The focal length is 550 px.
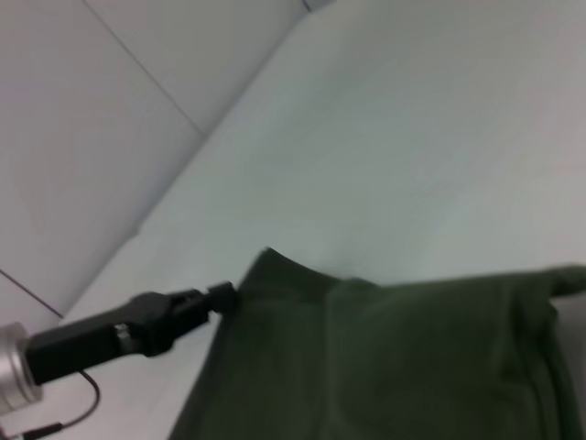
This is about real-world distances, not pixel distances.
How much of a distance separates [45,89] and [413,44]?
0.527 metres

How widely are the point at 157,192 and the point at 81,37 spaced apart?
0.860 feet

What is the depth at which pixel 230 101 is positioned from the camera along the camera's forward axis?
1045 millimetres

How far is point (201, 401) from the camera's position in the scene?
413 millimetres

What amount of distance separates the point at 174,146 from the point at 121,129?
9.8cm

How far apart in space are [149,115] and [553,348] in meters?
0.788

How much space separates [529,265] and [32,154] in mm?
706

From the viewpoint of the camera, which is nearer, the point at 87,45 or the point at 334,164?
the point at 334,164

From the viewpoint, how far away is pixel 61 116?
832 mm

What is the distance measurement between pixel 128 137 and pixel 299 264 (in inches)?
21.13

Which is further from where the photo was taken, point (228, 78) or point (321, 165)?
point (228, 78)

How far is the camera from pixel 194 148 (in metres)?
0.992

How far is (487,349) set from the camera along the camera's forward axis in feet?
0.925

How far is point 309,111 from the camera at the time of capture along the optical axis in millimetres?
772

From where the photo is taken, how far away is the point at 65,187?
833 millimetres

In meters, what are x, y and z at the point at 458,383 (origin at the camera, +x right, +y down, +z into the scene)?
(0.081, 0.082, 0.283)

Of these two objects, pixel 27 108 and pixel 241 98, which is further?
pixel 241 98

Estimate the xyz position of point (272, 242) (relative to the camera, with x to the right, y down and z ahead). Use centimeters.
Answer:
(-2.7, 2.1, 57.2)

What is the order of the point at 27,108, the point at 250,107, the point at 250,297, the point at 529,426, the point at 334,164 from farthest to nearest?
the point at 250,107, the point at 27,108, the point at 334,164, the point at 250,297, the point at 529,426

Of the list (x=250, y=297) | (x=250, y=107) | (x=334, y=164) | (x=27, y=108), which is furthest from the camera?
(x=250, y=107)

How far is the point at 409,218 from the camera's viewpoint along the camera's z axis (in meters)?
0.457

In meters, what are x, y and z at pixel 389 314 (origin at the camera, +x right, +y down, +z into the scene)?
(0.052, 0.052, 0.314)

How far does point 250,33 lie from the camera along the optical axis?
3.531 feet
